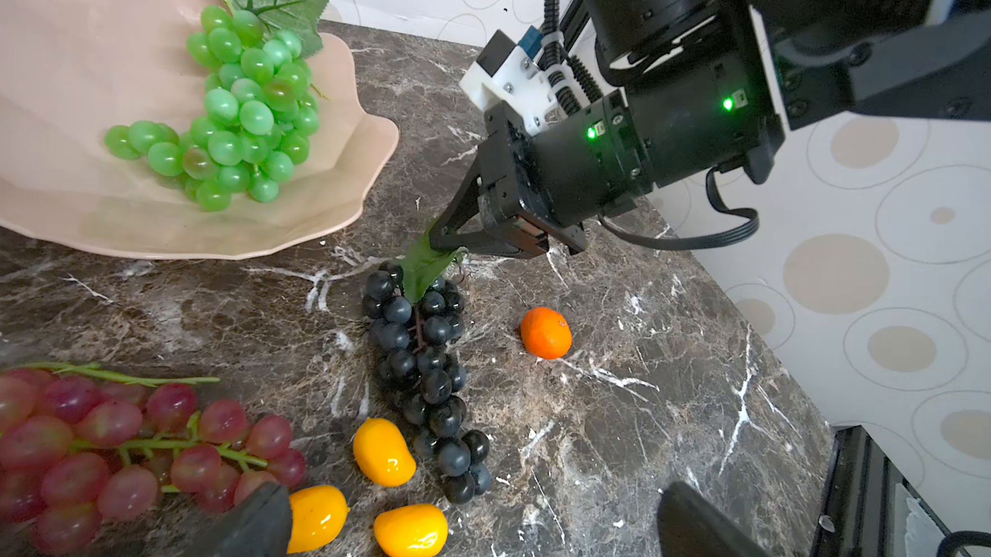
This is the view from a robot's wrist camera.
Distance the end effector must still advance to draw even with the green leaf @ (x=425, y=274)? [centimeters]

About 19.1 cm.

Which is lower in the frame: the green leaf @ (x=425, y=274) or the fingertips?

The fingertips.

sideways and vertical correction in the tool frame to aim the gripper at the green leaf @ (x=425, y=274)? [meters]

0.031 m to the left, 0.027 m down.

